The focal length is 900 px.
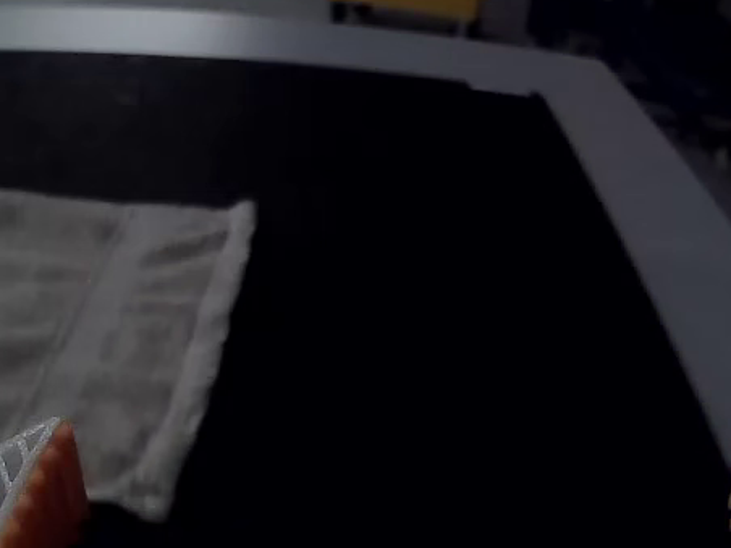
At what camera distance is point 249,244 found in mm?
549

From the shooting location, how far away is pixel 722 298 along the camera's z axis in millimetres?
579

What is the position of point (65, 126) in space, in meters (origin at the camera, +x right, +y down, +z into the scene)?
(-0.247, -0.122, 0.685)

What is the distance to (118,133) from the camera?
684 mm

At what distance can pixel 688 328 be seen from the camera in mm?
537

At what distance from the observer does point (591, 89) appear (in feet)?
3.294

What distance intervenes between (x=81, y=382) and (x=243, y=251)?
0.512ft

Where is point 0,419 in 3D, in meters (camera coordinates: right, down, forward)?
(-0.169, 0.065, 0.374)

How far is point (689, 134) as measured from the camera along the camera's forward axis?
372.2 centimetres

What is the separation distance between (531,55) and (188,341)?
2.585ft

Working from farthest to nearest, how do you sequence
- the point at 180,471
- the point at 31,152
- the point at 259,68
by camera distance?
the point at 259,68 > the point at 31,152 > the point at 180,471

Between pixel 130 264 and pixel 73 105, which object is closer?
pixel 130 264

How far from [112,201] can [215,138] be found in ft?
0.470

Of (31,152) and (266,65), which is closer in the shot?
(31,152)

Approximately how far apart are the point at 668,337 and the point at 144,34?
0.722 metres

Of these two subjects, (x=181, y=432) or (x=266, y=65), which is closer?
(x=181, y=432)

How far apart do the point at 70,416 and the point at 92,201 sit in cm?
22.2

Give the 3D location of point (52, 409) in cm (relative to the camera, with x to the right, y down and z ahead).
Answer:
(-14.6, 6.2, 38.6)

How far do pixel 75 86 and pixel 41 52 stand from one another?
0.446 feet

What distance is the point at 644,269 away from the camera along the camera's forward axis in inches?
23.71

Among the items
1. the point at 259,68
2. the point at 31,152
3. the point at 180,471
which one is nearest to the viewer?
the point at 180,471

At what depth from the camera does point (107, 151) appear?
0.651 meters

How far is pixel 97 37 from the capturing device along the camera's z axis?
0.964 m
